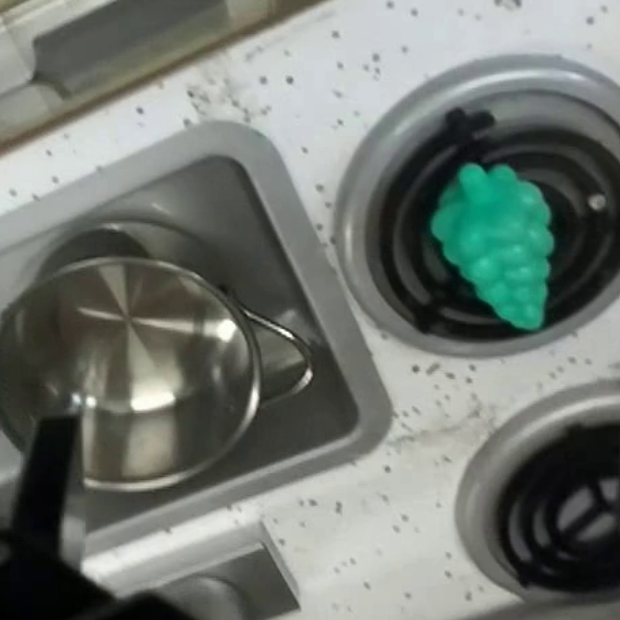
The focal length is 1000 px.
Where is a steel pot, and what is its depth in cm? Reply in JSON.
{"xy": [129, 365], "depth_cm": 50.9}
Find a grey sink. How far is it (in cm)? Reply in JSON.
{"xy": [366, 414], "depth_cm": 47.2}
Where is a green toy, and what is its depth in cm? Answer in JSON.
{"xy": [501, 244], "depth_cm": 37.2}
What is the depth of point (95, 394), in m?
0.512
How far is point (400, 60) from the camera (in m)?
0.391
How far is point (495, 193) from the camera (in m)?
0.373
